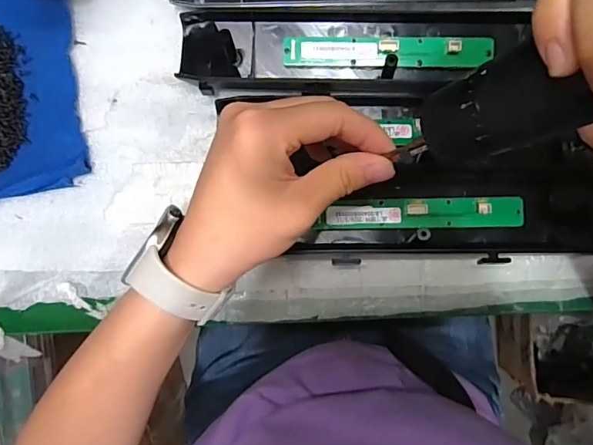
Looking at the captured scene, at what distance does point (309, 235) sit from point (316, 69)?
11.4cm

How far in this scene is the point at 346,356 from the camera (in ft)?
1.498

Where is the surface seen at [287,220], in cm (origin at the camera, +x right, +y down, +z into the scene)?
(-0.4, -0.1, 22.4)

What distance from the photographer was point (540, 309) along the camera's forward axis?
1.032 ft

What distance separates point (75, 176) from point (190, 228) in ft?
0.463

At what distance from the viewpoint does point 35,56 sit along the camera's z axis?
322 mm

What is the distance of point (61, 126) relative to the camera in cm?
32.0

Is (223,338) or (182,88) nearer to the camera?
(182,88)

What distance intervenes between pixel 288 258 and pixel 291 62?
0.439 ft

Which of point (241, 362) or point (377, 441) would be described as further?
point (241, 362)

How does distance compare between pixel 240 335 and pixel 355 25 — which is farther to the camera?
pixel 240 335

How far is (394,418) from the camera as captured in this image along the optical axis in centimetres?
32.5

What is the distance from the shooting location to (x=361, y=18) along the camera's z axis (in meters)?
0.309

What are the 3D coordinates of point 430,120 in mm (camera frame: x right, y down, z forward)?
(55, -42, 187)

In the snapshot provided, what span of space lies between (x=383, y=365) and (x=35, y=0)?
0.417m

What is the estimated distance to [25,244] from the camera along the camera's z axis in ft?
1.070

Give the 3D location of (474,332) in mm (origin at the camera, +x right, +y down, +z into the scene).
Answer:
(207, 128, 537)

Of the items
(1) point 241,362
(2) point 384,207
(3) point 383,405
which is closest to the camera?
(2) point 384,207

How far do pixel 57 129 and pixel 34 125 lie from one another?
0.017m

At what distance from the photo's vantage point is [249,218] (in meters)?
0.215

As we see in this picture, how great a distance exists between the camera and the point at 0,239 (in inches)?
12.86

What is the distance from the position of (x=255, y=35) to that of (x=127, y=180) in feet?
0.437

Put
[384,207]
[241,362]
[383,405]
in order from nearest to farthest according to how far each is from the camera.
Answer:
[384,207], [383,405], [241,362]
